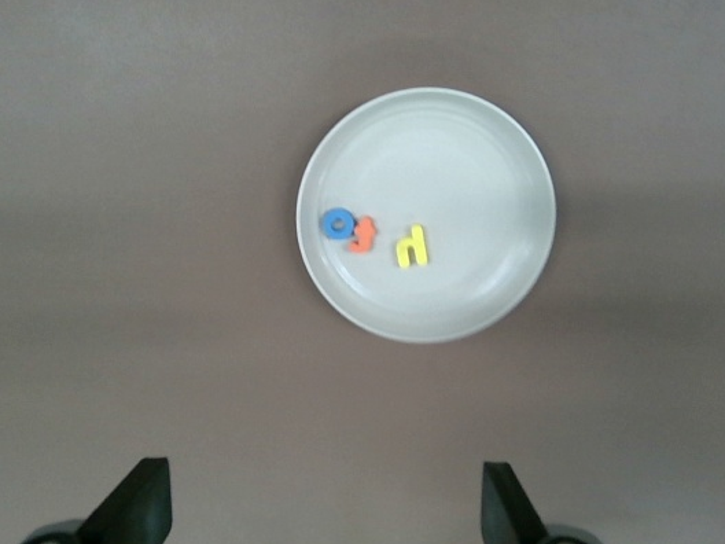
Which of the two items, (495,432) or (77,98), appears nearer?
(77,98)

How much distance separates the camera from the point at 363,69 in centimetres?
39.9

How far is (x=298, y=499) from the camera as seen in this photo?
0.522 meters

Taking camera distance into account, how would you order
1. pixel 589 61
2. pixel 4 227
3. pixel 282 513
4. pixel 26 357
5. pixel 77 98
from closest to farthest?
1. pixel 589 61
2. pixel 77 98
3. pixel 4 227
4. pixel 26 357
5. pixel 282 513

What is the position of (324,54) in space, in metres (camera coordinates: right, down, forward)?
(-0.028, -0.162, 0.398)

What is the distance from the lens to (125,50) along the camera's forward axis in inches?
15.87

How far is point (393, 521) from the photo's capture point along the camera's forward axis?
1.718ft

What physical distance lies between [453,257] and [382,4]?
19.8 cm

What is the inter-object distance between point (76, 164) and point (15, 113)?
2.29 inches

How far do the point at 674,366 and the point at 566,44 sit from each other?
0.941ft

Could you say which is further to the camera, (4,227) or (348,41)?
(4,227)

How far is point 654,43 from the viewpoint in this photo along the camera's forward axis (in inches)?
15.13

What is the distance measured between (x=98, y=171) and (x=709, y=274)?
1.667ft

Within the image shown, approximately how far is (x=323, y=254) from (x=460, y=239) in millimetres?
112

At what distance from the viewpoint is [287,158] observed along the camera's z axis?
1.387 ft

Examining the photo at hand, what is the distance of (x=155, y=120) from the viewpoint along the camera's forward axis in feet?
1.371

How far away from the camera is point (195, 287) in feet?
1.508

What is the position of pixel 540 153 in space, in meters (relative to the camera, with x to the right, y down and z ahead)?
(0.129, -0.086, 0.386)

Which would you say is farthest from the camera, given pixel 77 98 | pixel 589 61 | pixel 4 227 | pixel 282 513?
pixel 282 513

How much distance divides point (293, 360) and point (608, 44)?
14.03 inches

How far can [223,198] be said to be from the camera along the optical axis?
0.435m

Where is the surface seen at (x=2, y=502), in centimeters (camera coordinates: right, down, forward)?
(-37.2, 23.7, 54.1)

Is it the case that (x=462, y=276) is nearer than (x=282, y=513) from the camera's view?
Yes
